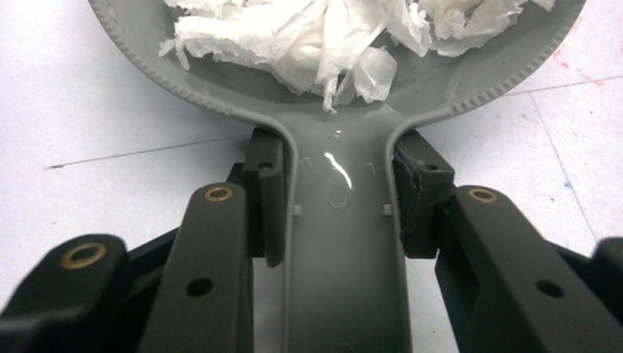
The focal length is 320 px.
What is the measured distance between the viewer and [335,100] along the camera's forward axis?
0.107 m

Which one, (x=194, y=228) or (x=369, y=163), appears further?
(x=369, y=163)

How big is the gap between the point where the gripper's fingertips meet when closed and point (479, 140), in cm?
6.3

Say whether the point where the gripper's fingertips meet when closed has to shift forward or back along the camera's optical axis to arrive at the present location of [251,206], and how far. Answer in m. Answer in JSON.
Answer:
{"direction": "back", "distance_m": 0.029}

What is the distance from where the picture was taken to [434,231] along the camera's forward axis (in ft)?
0.259

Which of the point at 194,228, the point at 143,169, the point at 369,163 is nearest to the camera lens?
the point at 194,228

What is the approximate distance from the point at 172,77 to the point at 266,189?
4.6 centimetres

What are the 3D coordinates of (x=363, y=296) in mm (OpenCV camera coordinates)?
(13, 29, 78)

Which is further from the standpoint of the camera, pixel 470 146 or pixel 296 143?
pixel 470 146

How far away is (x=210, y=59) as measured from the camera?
4.24 inches

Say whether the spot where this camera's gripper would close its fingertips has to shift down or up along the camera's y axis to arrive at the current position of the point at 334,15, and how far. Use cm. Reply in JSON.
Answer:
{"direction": "up", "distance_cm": 4.6}

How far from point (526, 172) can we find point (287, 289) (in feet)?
0.329

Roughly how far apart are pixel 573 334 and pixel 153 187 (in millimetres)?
118

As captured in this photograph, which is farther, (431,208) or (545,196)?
(545,196)

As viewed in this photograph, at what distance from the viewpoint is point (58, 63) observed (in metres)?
0.127

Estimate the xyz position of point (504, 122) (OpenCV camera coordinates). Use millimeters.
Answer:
(76, -21, 125)

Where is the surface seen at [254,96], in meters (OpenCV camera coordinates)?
(-0.020, -0.028, 0.110)

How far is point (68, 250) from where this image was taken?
0.056 m

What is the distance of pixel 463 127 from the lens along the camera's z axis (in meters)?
0.124

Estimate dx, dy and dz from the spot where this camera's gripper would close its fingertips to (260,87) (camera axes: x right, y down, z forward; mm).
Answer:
(-22, -26, 3)

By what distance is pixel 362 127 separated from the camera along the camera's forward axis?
0.101 m

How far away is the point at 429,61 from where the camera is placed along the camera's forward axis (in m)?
0.112

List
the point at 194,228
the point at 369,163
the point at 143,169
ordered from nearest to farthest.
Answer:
the point at 194,228 → the point at 369,163 → the point at 143,169

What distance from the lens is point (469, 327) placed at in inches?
2.46

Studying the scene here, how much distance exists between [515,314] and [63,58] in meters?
0.168

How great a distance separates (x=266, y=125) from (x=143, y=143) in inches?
2.22
